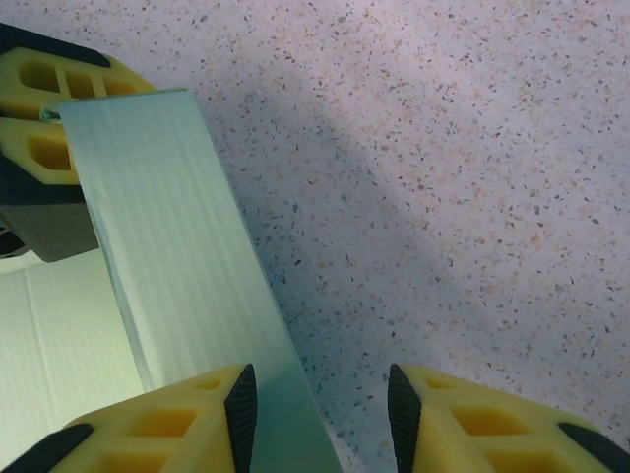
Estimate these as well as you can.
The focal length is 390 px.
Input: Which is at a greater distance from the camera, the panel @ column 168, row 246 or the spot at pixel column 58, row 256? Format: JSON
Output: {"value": "spot at pixel column 58, row 256"}
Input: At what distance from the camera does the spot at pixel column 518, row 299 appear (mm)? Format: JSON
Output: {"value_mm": 187}
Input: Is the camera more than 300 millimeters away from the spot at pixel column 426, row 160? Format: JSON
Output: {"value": false}
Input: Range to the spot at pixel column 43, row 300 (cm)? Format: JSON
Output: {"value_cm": 18.3}
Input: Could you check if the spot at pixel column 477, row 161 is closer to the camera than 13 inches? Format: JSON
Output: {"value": true}
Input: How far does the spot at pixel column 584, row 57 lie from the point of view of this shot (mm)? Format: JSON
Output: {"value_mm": 208}
